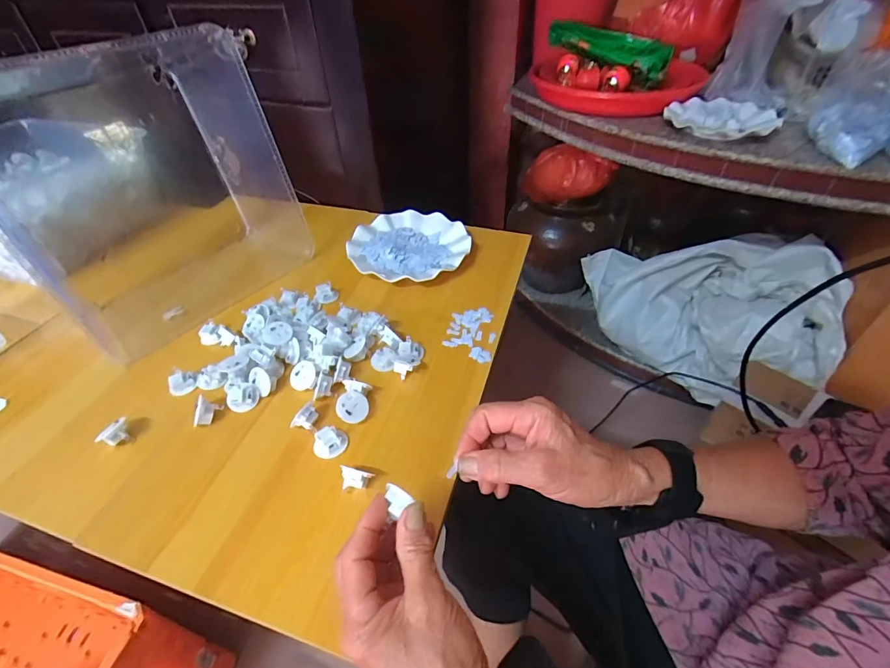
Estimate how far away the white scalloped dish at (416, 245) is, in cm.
65.3
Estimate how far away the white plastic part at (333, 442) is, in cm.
41.9
